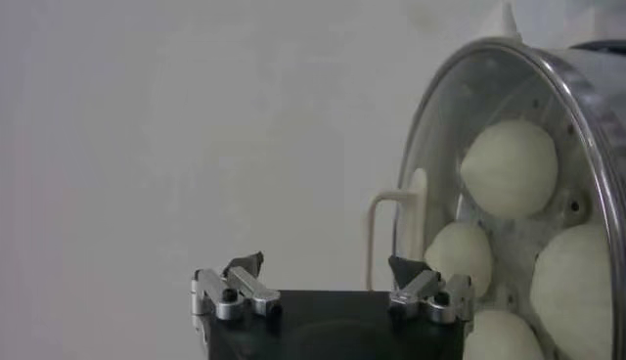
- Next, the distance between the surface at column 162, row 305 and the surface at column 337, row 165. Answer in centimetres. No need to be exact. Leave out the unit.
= 39
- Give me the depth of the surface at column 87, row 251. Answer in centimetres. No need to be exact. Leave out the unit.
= 54
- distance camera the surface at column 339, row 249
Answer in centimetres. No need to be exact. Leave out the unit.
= 56
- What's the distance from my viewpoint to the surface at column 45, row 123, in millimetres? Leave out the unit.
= 527
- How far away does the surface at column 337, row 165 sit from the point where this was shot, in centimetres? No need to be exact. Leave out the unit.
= 56
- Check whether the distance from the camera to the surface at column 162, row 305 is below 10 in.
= no
